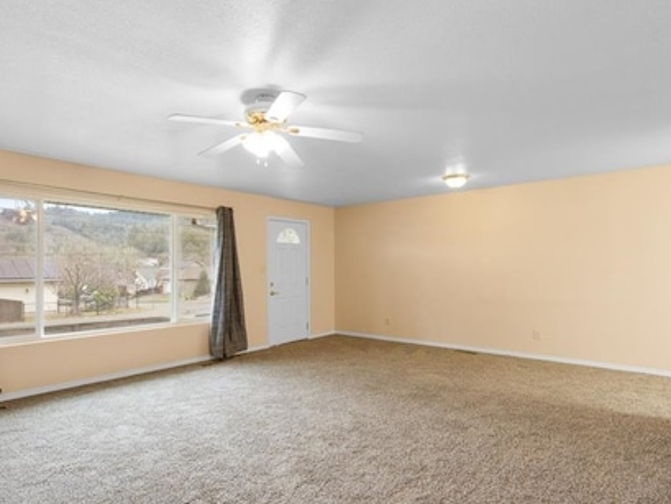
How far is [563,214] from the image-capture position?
5.73 metres

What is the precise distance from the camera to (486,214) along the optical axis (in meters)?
6.35

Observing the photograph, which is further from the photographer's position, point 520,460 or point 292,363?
point 292,363

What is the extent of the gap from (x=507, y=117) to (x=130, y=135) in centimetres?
297

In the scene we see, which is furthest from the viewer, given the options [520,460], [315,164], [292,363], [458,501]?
[292,363]

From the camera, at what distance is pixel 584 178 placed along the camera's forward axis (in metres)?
5.60

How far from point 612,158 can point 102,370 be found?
582 centimetres

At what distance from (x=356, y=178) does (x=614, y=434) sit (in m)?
3.53

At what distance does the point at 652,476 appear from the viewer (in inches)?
106

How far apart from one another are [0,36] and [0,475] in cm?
246

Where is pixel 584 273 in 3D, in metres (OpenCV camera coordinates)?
(3.00, 0.27, 5.58)

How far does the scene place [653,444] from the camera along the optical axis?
10.4ft

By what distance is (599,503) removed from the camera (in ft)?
7.80

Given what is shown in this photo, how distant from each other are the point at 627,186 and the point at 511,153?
1847mm

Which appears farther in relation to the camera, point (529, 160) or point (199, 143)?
point (529, 160)

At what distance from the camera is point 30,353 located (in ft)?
13.1

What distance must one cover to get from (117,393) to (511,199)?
5364 millimetres

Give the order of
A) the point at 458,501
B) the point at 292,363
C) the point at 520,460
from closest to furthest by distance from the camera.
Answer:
the point at 458,501, the point at 520,460, the point at 292,363

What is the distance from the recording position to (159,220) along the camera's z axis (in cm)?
534

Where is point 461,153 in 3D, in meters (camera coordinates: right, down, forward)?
(1.20, -0.95, 4.39)

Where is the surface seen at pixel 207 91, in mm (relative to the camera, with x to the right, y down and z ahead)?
(-800, -989, 2657)

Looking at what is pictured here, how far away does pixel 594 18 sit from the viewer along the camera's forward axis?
2064 mm
